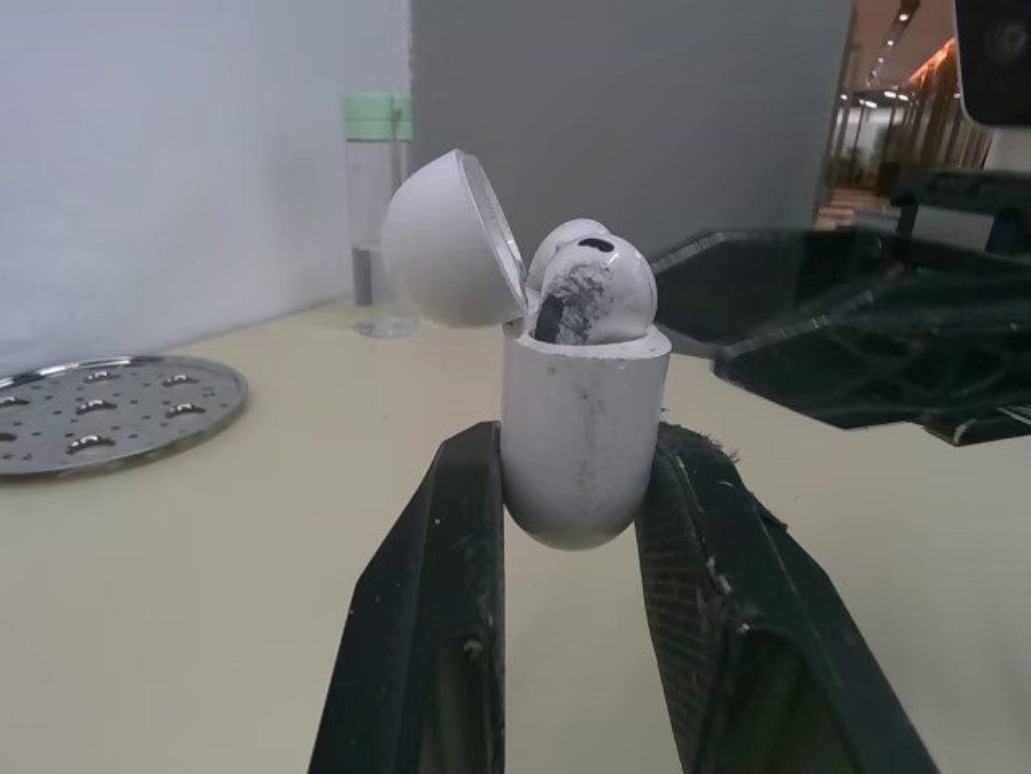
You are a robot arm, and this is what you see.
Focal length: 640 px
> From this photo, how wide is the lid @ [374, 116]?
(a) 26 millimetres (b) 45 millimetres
b
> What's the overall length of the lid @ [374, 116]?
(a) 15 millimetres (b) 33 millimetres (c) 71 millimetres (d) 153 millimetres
c
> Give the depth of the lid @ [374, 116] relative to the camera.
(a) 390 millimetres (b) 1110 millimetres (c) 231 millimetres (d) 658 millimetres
d
